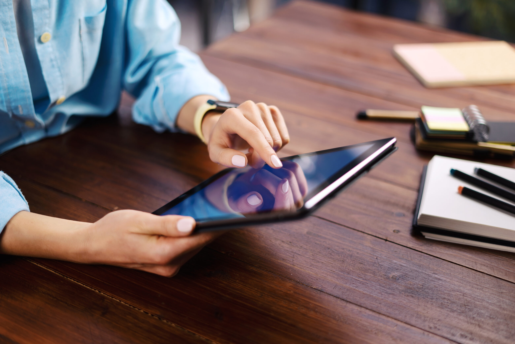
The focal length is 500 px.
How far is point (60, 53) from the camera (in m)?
0.568
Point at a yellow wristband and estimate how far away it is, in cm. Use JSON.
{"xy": [201, 117], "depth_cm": 59.5}
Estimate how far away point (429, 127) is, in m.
0.621
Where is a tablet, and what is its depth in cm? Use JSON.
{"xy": [276, 187], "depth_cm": 46.2}
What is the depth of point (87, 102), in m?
0.658
